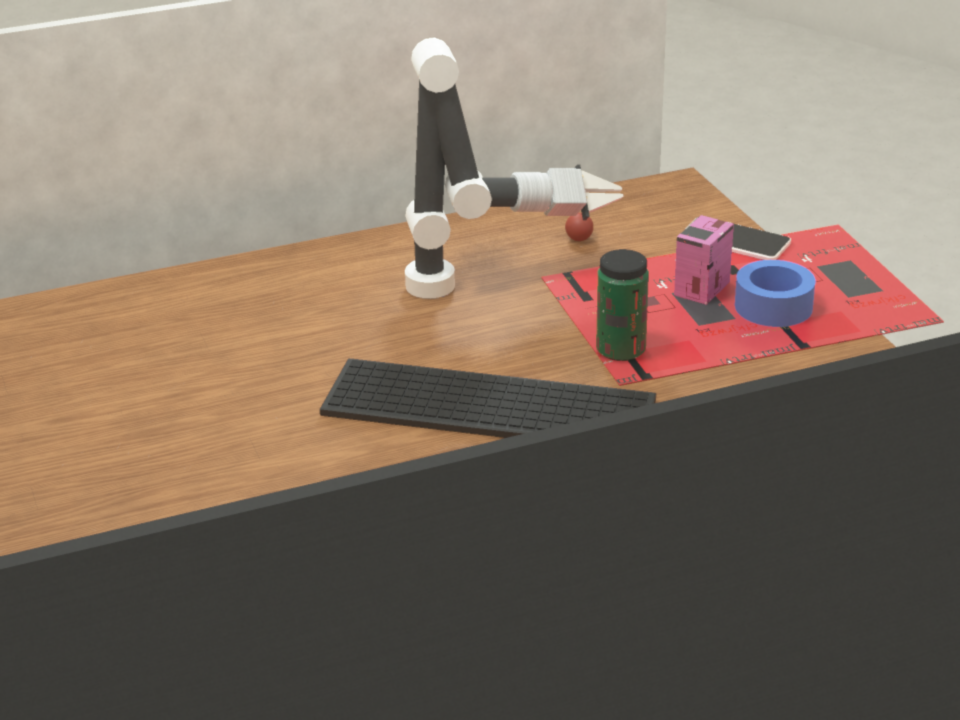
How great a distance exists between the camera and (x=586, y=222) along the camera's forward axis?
104.48 inches

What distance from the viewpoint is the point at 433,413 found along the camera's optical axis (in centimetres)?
224.6

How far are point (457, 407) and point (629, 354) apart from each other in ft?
0.885

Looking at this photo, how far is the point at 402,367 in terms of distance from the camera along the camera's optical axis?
234.7 cm

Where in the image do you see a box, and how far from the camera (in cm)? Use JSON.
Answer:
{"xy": [703, 259], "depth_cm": 246.5}

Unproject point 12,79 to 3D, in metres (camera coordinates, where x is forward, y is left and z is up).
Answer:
(2.551, 0.702, 0.421)

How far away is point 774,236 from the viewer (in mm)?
2659

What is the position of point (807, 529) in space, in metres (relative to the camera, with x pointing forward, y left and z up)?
(1.960, -0.378, -0.196)

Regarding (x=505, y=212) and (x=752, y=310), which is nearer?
(x=752, y=310)

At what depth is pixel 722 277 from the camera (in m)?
2.524

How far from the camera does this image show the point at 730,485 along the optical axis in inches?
74.02

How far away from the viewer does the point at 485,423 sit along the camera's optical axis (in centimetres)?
222.9

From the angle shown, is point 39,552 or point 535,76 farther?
point 535,76

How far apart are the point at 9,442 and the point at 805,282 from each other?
3.719 ft

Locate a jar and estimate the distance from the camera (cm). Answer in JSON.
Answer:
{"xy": [622, 305], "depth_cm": 231.9}

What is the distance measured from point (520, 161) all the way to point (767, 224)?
5.662 feet

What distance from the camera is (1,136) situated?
2.589 metres

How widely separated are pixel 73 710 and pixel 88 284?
3.346ft

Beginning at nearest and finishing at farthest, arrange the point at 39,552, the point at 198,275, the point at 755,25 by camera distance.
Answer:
the point at 39,552 → the point at 198,275 → the point at 755,25
